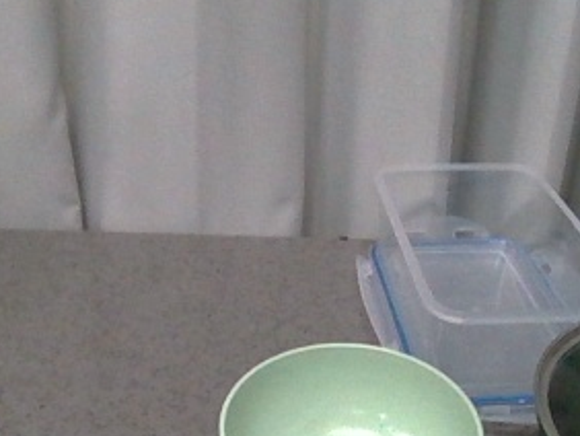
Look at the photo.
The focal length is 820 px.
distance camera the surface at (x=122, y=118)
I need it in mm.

Depth: 661 mm.

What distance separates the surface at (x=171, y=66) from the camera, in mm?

Roughly 639 mm from the viewpoint.

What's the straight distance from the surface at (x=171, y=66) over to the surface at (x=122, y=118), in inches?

Approximately 2.4 in.

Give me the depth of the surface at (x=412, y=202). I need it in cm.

Roughly 68.4 cm from the viewpoint.

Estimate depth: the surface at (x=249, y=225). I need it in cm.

70.8 cm from the camera.

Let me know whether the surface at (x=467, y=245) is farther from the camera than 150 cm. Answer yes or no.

no

